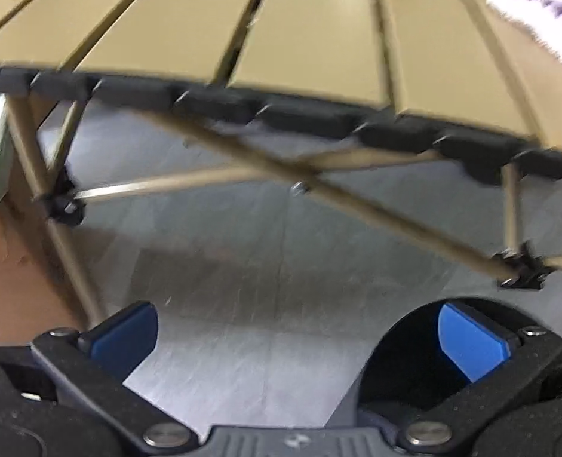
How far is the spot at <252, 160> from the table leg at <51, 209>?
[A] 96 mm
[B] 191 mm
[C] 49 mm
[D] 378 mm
B
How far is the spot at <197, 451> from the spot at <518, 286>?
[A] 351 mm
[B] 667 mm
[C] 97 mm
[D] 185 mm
A
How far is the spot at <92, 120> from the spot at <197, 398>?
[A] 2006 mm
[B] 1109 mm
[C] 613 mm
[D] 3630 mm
C
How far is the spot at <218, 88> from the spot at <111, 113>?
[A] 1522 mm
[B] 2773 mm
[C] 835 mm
C
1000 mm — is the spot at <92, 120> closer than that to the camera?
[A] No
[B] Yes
B
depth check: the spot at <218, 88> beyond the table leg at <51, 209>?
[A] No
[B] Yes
A
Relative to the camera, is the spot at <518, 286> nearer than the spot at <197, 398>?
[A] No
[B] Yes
B
